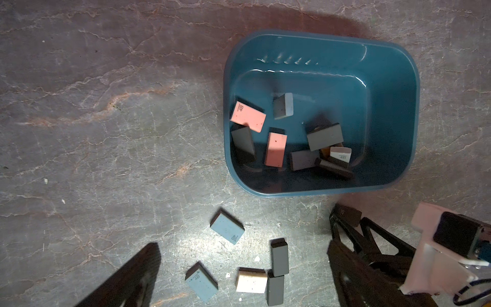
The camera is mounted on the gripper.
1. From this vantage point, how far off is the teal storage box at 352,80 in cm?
26.3
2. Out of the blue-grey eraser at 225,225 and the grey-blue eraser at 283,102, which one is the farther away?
blue-grey eraser
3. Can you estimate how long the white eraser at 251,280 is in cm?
4.6
